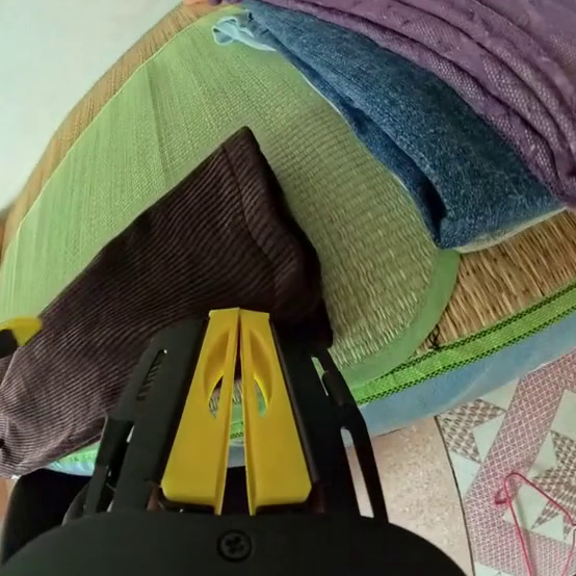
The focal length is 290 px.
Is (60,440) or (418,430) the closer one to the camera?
(60,440)

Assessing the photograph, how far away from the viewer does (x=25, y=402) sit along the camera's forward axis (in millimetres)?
424

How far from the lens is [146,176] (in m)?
0.47

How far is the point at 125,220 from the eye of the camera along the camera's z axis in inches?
18.18

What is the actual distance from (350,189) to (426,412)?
23.1cm

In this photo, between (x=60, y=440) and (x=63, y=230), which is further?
(x=63, y=230)

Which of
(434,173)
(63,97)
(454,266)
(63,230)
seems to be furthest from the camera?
(63,97)

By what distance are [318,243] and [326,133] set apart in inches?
5.65

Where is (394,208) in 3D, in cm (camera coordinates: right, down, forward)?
(10.1, -7.5, 26.5)

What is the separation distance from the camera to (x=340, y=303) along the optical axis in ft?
0.86

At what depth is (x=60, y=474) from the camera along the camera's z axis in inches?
19.24

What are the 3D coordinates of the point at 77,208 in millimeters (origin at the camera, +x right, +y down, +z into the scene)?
(-502, -211, 581)

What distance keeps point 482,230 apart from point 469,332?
0.11m

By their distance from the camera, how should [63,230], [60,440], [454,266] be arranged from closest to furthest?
[454,266], [60,440], [63,230]

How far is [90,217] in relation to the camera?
532 millimetres

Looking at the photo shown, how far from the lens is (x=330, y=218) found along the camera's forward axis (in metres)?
0.29

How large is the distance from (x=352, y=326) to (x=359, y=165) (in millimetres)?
167

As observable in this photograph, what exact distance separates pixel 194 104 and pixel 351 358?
1.690ft

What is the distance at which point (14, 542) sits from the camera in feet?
0.95

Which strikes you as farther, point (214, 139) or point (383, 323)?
point (214, 139)

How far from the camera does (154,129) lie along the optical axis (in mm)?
509

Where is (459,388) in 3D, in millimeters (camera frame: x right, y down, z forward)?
(161, 86, 237)

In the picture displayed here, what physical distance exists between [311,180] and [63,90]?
124.0 cm
